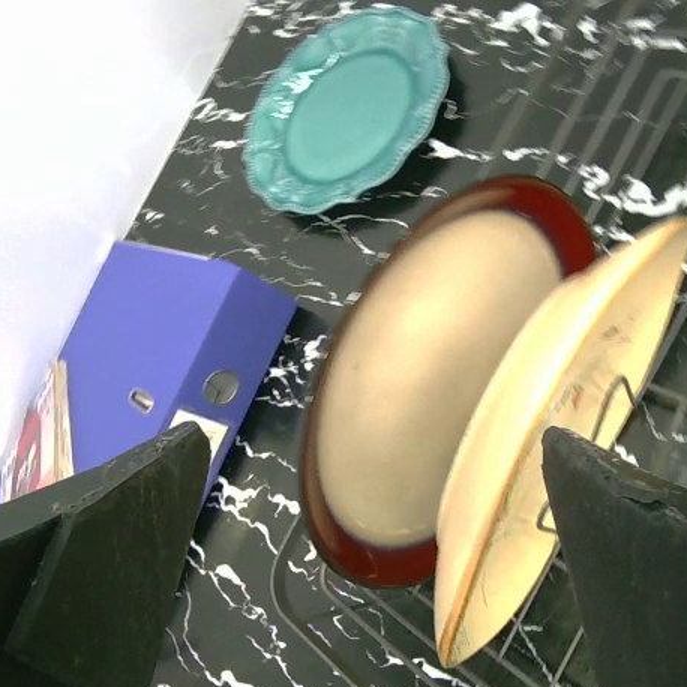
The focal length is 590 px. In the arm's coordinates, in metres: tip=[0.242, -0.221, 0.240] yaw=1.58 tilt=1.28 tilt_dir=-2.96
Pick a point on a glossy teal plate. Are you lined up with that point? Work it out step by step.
Glossy teal plate: at (342, 113)
Spot straight below the gripper: (457, 477)
Offset right in the image ≈ -0.156 m
Offset up in the image ≈ 0.361 m
Image right, in the arm's axes = (cos(yaw), sin(yaw)) = (cos(1.58), sin(1.58)) = (-0.009, 1.000)
Image up, in the arm's axes = (-sin(yaw), cos(yaw)) = (-1.000, -0.009)
Move = offset right * image right + offset up * image up = -0.156 * (-0.009, 1.000) + 0.361 * (-1.000, -0.009) = (-0.360, -0.159) m
Target = tip + move = (0.242, -0.221) + (-0.360, -0.159) = (-0.118, -0.380) m
Length of the move = sqrt((-0.360)^2 + (-0.159)^2) = 0.394 m
Lined up (within 0.02 m)? 0.394 >= 0.02, so no
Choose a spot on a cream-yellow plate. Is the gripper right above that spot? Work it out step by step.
Cream-yellow plate: at (489, 486)
Spot straight below the gripper: (457, 477)
Offset right in the image ≈ 0.019 m
Offset up in the image ≈ -0.008 m
Image right, in the arm's axes = (cos(yaw), sin(yaw)) = (cos(1.58), sin(1.58)) = (-0.009, 1.000)
Image up, in the arm's axes = (-sin(yaw), cos(yaw)) = (-1.000, -0.009)
Move = offset right * image right + offset up * image up = 0.019 * (-0.009, 1.000) + (-0.008) * (-1.000, -0.009) = (0.008, 0.019) m
Target = tip + move = (0.242, -0.221) + (0.008, 0.019) = (0.250, -0.202) m
Length of the move = sqrt(0.008^2 + 0.019^2) = 0.021 m
Lined up (within 0.02 m)? 0.021 >= 0.02, so no
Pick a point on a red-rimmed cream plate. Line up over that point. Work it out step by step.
Red-rimmed cream plate: at (429, 330)
Spot straight below the gripper: (457, 477)
Offset right in the image ≈ -0.019 m
Offset up in the image ≈ 0.067 m
Image right, in the arm's axes = (cos(yaw), sin(yaw)) = (cos(1.58), sin(1.58)) = (-0.009, 1.000)
Image up, in the arm's axes = (-sin(yaw), cos(yaw)) = (-1.000, -0.009)
Move = offset right * image right + offset up * image up = -0.019 * (-0.009, 1.000) + 0.067 * (-1.000, -0.009) = (-0.067, -0.020) m
Target = tip + move = (0.242, -0.221) + (-0.067, -0.020) = (0.175, -0.241) m
Length of the move = sqrt((-0.067)^2 + (-0.020)^2) = 0.070 m
Already lined up (within 0.02 m)? 0.070 >= 0.02, so no
